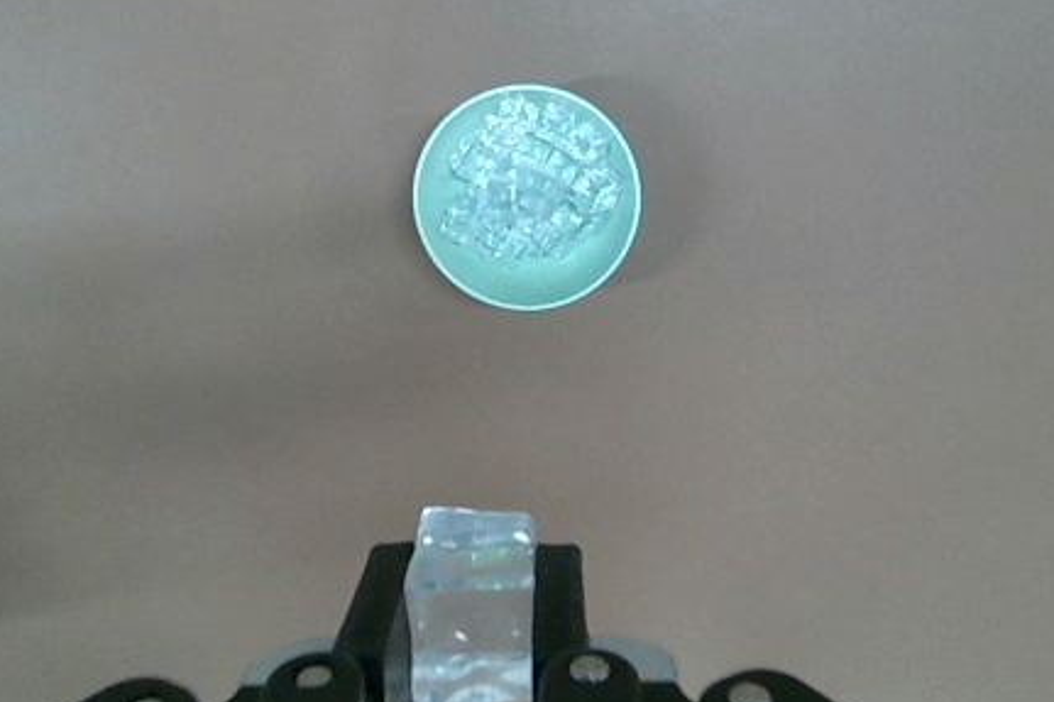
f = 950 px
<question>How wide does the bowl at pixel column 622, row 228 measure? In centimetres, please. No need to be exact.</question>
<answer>About 14cm.</answer>
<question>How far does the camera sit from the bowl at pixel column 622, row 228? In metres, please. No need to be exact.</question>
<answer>I'd estimate 0.58m.</answer>
